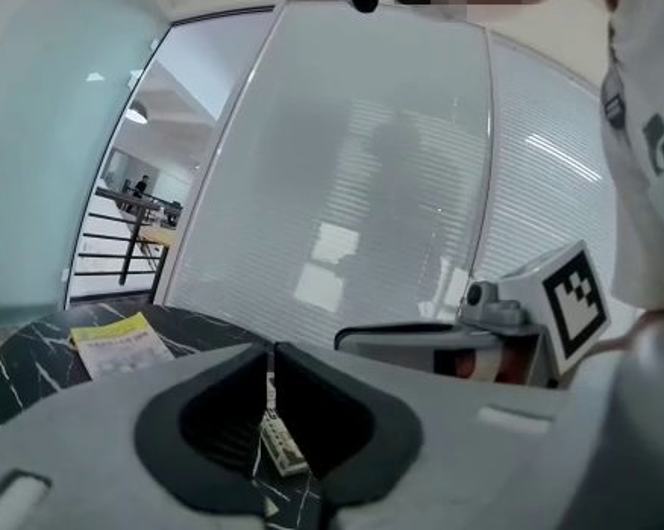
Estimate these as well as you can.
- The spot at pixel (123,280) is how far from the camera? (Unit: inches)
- Looks like 66.7 inches.
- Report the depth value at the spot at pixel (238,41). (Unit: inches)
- Its depth is about 42.6 inches.
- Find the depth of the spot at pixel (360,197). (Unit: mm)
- Somewhere near 810 millimetres.
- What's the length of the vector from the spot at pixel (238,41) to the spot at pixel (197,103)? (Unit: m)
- Somewhere around 0.969 metres.
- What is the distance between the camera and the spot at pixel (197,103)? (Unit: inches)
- Its depth is about 67.4 inches.
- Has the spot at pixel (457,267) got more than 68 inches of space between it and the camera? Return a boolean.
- false
